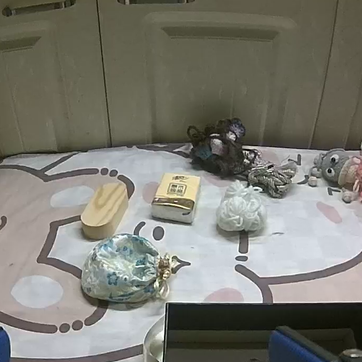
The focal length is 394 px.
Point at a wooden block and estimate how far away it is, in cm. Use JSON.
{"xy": [105, 210], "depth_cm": 53.0}
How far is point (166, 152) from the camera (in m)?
0.626
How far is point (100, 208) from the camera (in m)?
0.534
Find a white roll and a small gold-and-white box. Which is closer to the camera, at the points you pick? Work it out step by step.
White roll: pixel (153, 354), depth ≈ 37.2 cm
Small gold-and-white box: pixel (177, 197), depth ≈ 52.5 cm
Comparison: 37.2 < 52.5
Closer: white roll
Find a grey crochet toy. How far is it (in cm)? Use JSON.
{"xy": [332, 166], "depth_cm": 54.1}
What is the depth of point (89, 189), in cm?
57.7
